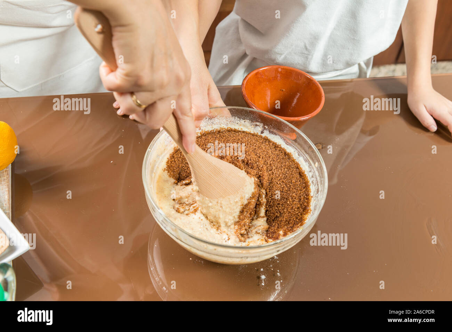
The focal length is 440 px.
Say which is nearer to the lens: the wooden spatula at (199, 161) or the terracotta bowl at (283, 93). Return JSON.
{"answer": "wooden spatula"}

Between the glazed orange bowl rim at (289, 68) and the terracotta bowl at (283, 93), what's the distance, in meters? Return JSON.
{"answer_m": 0.037}

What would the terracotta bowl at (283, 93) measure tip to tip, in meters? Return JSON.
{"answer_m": 0.120}

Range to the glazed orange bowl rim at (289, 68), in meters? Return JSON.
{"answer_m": 0.632}

